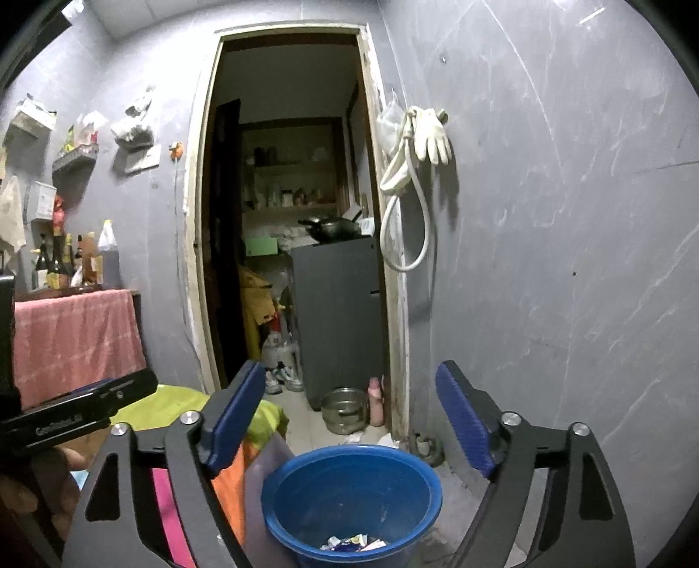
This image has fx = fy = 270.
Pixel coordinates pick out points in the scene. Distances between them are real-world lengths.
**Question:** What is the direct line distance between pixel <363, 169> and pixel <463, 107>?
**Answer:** 125.2 cm

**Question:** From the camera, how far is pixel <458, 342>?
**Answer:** 75.9 cm

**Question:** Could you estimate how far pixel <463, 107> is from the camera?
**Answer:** 55.2 cm

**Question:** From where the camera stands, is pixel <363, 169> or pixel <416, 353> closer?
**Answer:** pixel <416, 353>

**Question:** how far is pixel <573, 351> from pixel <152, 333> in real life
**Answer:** 118.4 cm

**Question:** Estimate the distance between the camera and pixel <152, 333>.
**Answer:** 77.1 cm

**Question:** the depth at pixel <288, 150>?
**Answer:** 203.6 cm

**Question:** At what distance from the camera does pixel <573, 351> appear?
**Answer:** 34.2 cm

